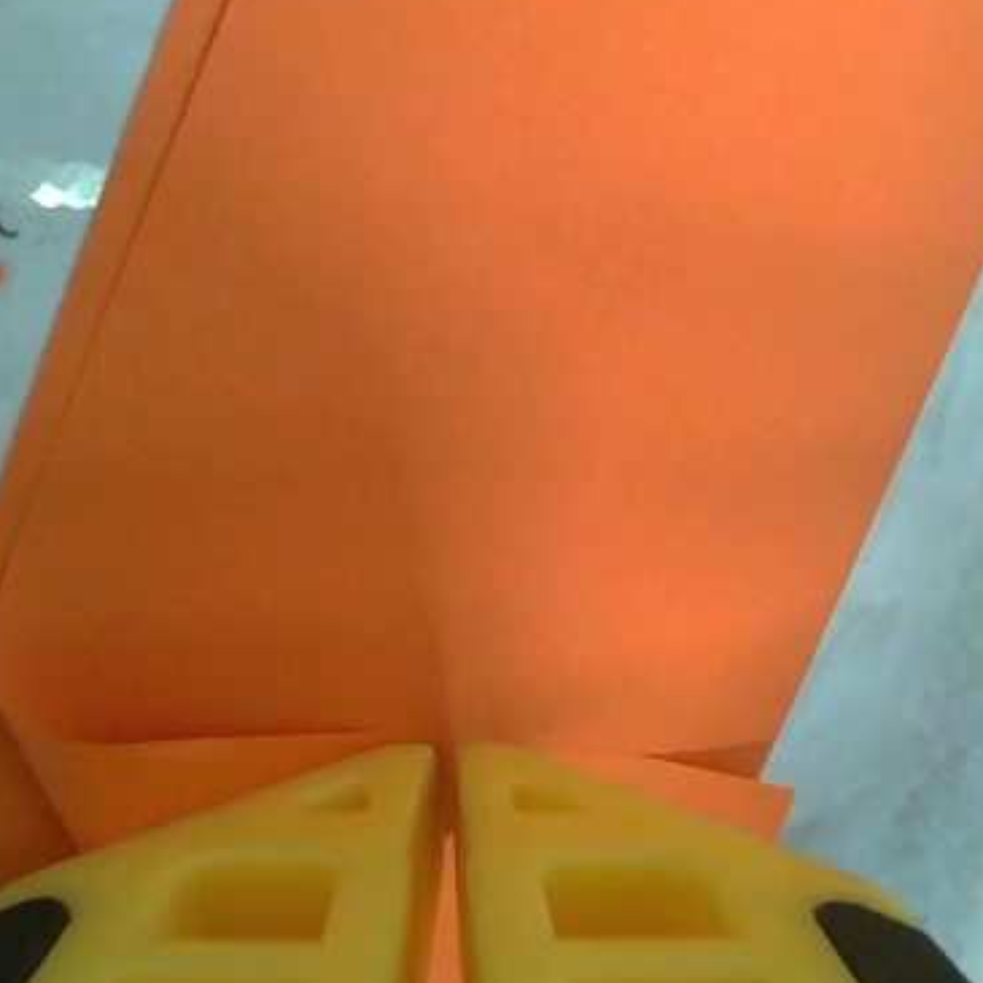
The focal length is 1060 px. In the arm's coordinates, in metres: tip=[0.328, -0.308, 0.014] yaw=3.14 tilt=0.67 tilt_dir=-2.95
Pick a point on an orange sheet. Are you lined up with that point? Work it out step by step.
Orange sheet: at (596, 98)
Spot straight below the gripper: (437, 788)
Gap right in the picture ≈ 0.016 m
Gap up in the picture ≈ 0.059 m
Picture right, in the arm's axes = (cos(yaw), sin(yaw)) = (cos(3.14), sin(3.14)) = (-1.000, 0.002)
Picture up, in the arm's axes = (-sin(yaw), cos(yaw)) = (-0.002, -1.000)
Move = gap right · picture right + gap up · picture up = 0.016 · (-1.000, 0.002) + 0.059 · (-0.002, -1.000) = (-0.016, -0.059) m
Target = tip + move = (0.328, -0.308) + (-0.016, -0.059) = (0.312, -0.367) m
Length of the move = √((-0.016)² + (-0.059)²) = 0.061 m
Lined up (within 0.02 m)? 0.061 ≥ 0.02, so no
